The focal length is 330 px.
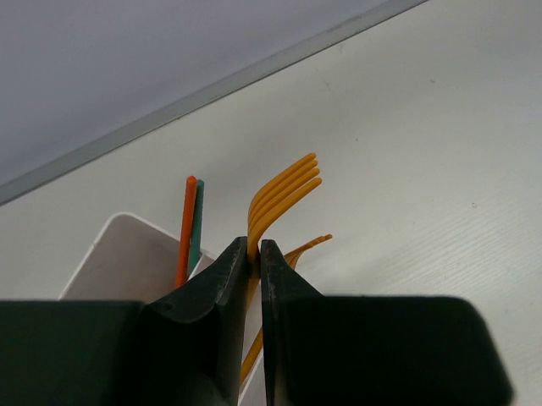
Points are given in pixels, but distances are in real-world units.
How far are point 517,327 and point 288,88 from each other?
0.939 ft

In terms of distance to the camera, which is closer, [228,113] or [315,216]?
[315,216]

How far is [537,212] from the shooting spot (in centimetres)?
26.8

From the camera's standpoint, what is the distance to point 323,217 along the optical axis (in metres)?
0.293

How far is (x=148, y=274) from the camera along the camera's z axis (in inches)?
8.59

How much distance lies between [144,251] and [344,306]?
0.189m

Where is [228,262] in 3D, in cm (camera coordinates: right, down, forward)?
(-1.4, 1.9, 11.4)

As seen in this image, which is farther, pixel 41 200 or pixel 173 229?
pixel 41 200

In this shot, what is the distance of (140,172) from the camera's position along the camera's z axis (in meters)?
0.334

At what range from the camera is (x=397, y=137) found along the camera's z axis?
12.05 inches

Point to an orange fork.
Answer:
(284, 188)

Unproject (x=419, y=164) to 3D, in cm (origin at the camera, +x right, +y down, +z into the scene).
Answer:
(13.6, -3.9, 29.5)

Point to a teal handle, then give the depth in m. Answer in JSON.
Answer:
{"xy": [196, 222], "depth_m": 0.159}

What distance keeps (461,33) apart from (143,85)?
1.072 feet

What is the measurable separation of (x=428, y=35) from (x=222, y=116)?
8.92 inches

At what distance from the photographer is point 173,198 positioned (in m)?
0.319

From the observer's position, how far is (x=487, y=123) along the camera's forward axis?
0.298 meters

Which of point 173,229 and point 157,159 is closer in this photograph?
point 173,229

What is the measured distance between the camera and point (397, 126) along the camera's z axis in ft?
1.015
